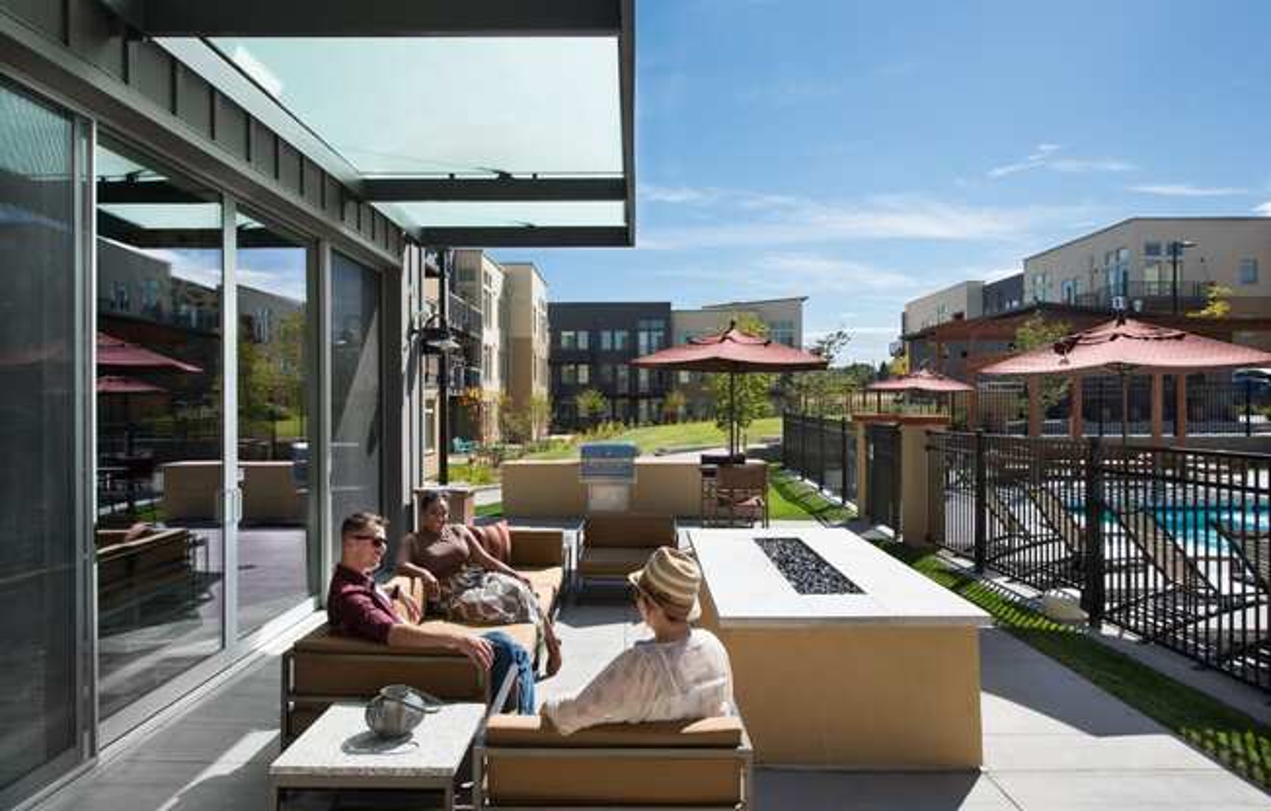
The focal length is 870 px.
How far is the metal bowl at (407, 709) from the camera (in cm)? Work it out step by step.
Opposite edges: (364, 708), (440, 708)
Physical span ≈ 27.9 cm
Apparent span = 440 - 364 = 76 px
Distance from the camera = focal length × physical span / apparent span = 870 × 27.9 / 76 = 319.4 cm
